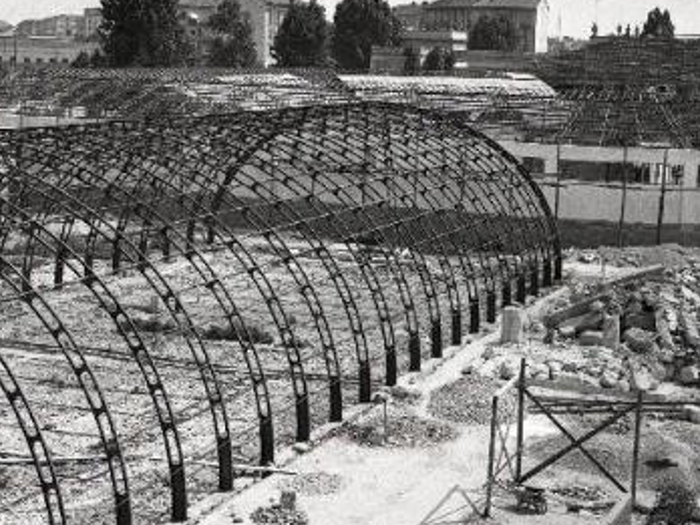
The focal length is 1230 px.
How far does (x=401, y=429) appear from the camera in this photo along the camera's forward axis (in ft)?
89.0

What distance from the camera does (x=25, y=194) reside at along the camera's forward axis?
94.2 feet

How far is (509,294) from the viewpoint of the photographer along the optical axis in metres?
39.8

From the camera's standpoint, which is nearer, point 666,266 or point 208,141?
point 208,141

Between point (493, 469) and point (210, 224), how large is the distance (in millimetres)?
8575

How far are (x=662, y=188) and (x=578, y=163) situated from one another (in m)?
7.86

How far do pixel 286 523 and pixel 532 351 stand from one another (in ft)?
48.7

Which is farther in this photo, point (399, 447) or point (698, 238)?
point (698, 238)

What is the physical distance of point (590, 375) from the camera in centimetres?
3137

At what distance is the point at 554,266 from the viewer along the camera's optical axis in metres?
45.3

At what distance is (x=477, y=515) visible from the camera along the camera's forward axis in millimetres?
22697

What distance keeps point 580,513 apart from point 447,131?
22.9 meters

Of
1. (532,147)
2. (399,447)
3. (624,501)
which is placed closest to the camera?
(624,501)

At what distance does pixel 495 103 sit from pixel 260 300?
27250 mm

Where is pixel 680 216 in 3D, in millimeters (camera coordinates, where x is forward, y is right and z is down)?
(53637, 14436, -2015)

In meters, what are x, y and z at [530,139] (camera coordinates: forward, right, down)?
(60.80, 8.89, -6.06)

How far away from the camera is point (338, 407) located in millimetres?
27566

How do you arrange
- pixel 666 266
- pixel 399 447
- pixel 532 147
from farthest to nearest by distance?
1. pixel 532 147
2. pixel 666 266
3. pixel 399 447

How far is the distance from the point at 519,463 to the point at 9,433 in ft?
35.4

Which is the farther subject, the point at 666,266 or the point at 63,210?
the point at 666,266

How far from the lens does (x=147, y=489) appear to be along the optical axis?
2307 centimetres

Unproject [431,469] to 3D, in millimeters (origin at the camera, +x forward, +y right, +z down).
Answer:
(25049, 1667, 4241)

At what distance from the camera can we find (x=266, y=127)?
36801mm
